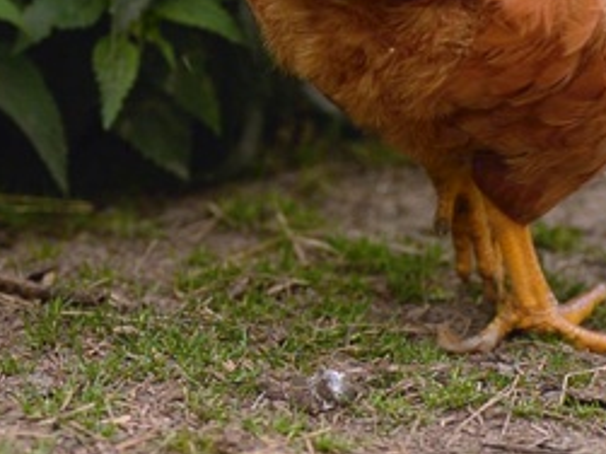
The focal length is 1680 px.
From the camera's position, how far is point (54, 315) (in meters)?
4.39

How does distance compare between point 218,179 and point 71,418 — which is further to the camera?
point 218,179

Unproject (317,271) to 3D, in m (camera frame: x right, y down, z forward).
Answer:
(0.04, 0.13, 4.98)

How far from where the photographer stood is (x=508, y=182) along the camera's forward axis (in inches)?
174

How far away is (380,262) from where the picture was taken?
16.8ft

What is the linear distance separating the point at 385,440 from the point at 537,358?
0.79m

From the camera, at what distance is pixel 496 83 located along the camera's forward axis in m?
4.00

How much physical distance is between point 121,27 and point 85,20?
123 millimetres

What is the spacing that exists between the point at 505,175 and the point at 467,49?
56 cm

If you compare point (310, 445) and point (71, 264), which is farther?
point (71, 264)

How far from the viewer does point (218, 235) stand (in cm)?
527

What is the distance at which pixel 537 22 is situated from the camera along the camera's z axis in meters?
3.93

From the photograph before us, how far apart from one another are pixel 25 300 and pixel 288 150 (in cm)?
170

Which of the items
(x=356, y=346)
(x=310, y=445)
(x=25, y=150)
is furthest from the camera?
(x=25, y=150)

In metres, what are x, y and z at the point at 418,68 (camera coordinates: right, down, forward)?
(0.27, -0.38, 4.01)

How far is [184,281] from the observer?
479 centimetres

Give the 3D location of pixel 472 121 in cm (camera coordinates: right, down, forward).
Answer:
(41, -26, 417)

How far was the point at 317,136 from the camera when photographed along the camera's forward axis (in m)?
6.13

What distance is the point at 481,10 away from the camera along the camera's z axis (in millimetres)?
3896

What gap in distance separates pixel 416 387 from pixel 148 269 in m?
1.10

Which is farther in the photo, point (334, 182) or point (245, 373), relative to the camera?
point (334, 182)

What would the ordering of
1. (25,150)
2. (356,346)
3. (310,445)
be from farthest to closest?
(25,150) → (356,346) → (310,445)

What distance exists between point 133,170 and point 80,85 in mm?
462
